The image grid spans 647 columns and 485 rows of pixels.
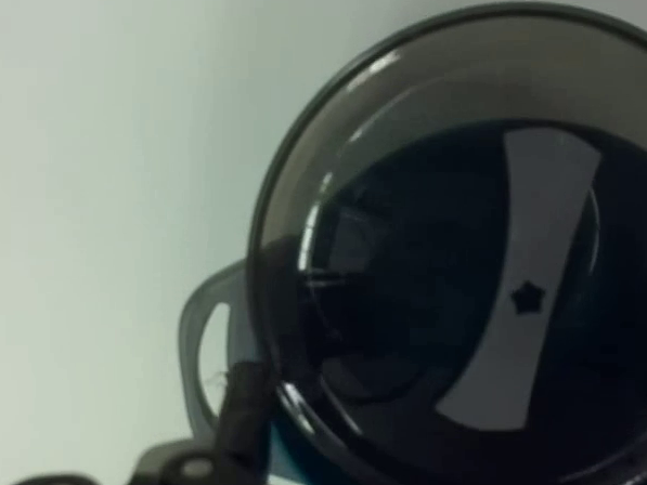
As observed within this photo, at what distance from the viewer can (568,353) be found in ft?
0.534

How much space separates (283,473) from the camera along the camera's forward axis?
18.9cm

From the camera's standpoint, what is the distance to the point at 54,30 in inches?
9.30

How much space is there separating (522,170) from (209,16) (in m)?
0.117

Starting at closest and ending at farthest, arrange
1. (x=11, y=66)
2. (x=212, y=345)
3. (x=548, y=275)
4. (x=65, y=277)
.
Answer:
(x=548, y=275), (x=212, y=345), (x=11, y=66), (x=65, y=277)

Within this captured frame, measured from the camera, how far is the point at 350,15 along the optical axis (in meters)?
0.235

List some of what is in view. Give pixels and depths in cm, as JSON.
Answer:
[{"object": "lid", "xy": [512, 263], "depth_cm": 15.6}]

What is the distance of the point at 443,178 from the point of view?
160 millimetres

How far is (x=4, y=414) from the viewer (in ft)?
0.917

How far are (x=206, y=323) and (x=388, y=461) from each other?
0.052 metres

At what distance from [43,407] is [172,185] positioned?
0.096m

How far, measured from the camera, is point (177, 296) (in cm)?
26.4

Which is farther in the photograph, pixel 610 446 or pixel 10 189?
pixel 10 189

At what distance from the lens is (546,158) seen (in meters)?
0.158

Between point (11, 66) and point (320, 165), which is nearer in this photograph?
point (320, 165)

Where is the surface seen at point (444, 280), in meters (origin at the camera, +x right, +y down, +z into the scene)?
(0.025, 0.008, 0.161)

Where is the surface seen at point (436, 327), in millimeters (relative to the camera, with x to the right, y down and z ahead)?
(23, 18, 163)
